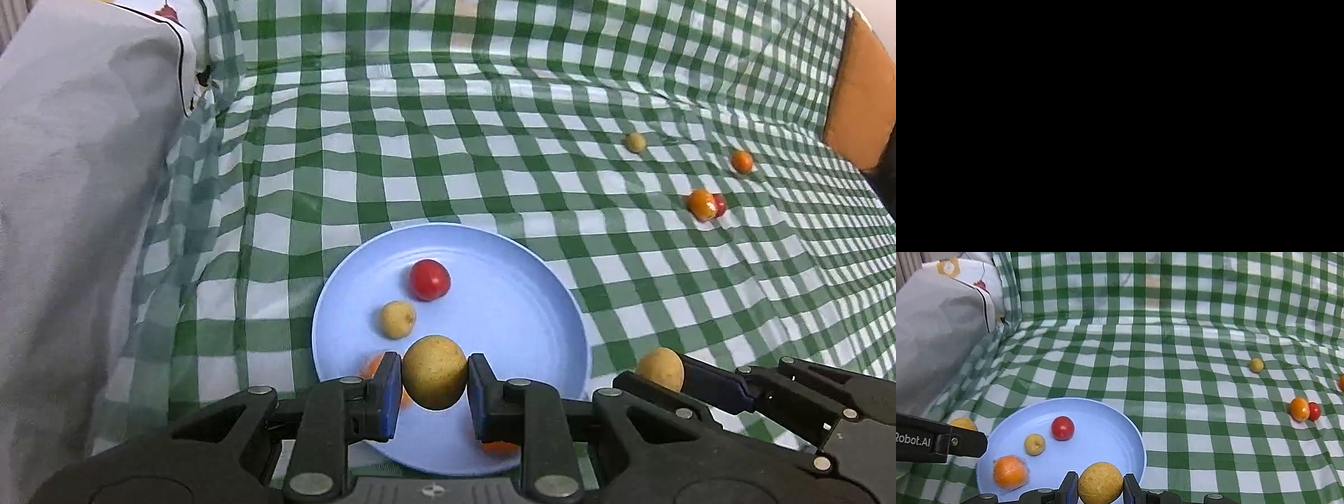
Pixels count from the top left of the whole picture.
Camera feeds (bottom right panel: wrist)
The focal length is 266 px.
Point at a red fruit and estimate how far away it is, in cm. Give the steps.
Location: (1063, 428)
Edges: (1062, 415), (1062, 441)
Size in the image = 441 - 415 = 26 px
True size ≈ 3.1 cm
Depth = focal length * true size / size in the image = 266 * 3.1 / 26 = 31.7 cm
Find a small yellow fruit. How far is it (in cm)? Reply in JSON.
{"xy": [1256, 364], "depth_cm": 41.6}
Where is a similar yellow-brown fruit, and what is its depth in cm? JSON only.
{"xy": [1100, 486], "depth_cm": 13.2}
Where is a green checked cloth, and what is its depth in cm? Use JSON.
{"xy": [1210, 463], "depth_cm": 30.2}
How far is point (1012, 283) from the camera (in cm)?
53.6
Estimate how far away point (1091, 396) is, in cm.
40.7
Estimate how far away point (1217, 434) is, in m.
0.334
